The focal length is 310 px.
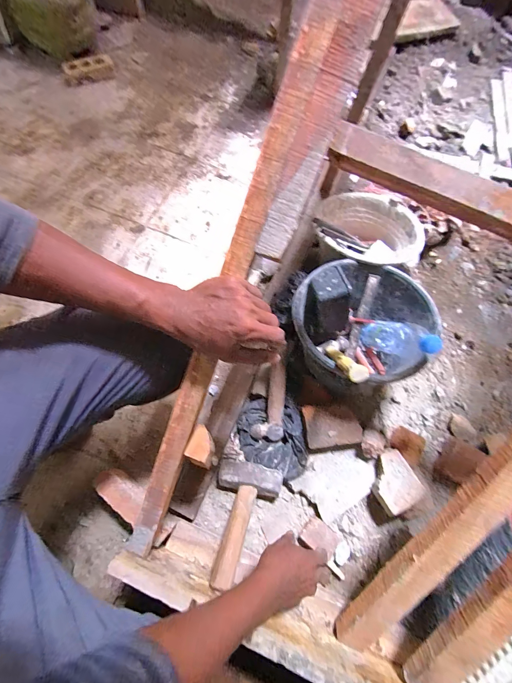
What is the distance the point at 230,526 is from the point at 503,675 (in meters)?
0.488

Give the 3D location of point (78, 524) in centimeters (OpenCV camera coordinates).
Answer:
(-35.1, 36.8, 60.3)

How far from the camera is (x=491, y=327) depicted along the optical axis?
825mm

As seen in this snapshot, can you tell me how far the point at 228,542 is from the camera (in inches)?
20.39

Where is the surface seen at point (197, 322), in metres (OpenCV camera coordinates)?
(-0.065, -0.019, 0.362)

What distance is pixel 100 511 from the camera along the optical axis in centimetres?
62.2

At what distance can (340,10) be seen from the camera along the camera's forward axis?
0.341 m

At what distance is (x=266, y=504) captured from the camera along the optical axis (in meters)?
0.628

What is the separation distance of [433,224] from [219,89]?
0.874 meters

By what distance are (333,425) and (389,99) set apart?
3.855ft

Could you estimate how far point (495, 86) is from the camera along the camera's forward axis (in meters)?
1.159

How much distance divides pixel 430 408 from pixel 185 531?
0.607m

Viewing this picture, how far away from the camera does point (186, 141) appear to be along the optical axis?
3.472 feet

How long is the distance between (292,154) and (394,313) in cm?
44.8

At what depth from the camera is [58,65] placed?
1.136m

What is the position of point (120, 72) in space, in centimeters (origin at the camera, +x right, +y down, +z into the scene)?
(-45.1, -89.7, 114.5)

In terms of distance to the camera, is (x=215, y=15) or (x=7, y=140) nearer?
(x=7, y=140)

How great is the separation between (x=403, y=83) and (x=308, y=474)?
1.364 metres

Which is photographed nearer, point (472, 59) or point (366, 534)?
point (366, 534)

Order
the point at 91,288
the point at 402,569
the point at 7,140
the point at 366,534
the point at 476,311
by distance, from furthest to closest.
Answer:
1. the point at 7,140
2. the point at 476,311
3. the point at 366,534
4. the point at 402,569
5. the point at 91,288

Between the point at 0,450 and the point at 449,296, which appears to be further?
the point at 449,296

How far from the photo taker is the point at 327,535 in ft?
1.904

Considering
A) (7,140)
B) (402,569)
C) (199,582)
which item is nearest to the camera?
(402,569)
